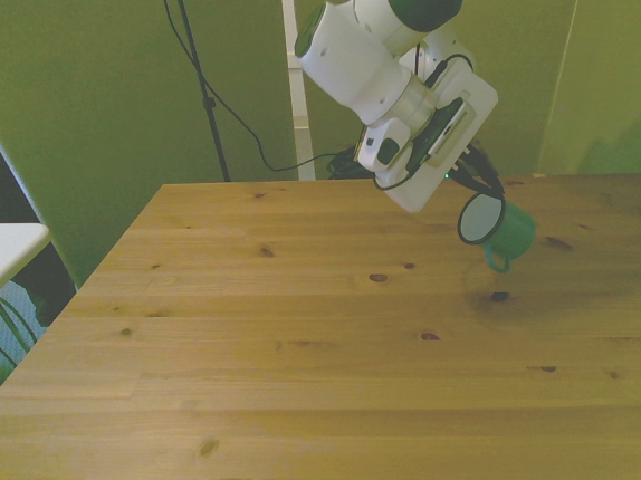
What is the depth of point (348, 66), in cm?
49.0
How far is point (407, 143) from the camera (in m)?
0.548
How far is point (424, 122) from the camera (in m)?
0.543
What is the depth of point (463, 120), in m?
0.570
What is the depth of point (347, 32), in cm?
48.5
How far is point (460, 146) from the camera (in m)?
0.578
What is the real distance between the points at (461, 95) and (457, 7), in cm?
10.8
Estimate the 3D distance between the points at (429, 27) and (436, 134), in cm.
13.0
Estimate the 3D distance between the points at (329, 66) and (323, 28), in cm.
4.0
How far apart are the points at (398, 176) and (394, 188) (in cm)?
1.6
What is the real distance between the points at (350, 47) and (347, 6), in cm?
8.7
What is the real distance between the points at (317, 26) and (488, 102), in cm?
24.4
